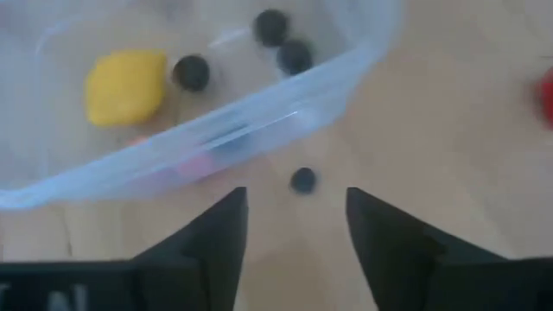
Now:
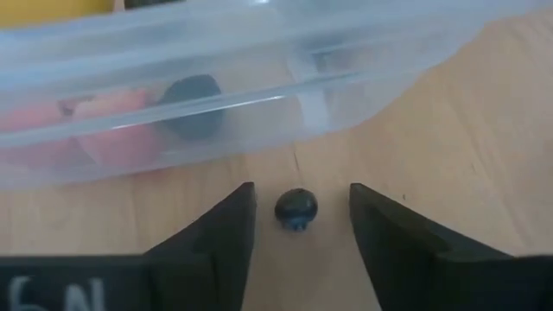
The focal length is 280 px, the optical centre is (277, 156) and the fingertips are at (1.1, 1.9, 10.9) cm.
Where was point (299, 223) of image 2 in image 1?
[306, 189]
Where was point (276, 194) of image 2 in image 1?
[290, 175]
